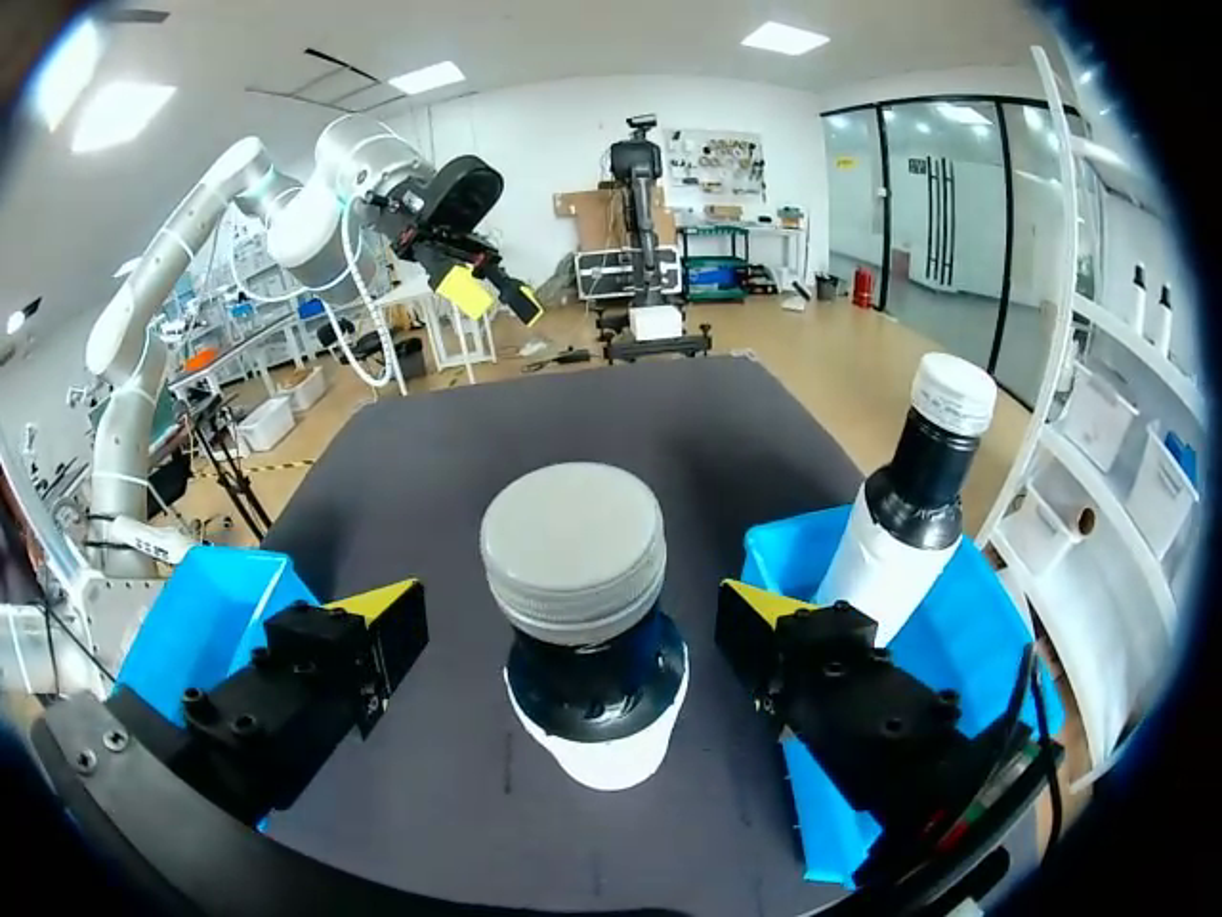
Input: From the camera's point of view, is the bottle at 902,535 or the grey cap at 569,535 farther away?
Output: bottle
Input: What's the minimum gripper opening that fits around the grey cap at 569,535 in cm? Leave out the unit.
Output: 3.7
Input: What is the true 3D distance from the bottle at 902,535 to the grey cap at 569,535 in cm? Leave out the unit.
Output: 15.1
